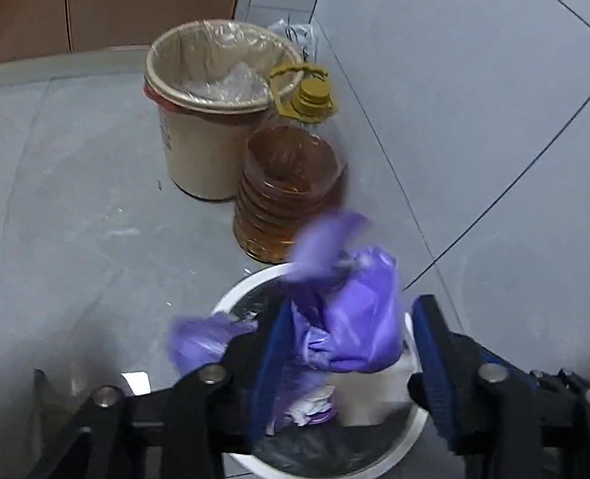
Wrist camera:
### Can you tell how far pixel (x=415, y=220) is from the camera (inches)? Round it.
Depth: 17 inches.

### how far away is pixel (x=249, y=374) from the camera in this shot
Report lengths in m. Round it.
I'd say 0.08 meters.

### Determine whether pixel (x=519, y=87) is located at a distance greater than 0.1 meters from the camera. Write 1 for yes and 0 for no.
1

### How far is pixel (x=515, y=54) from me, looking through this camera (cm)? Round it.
Looks like 24 centimeters.

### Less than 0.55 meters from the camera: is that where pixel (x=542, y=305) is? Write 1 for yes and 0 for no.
1

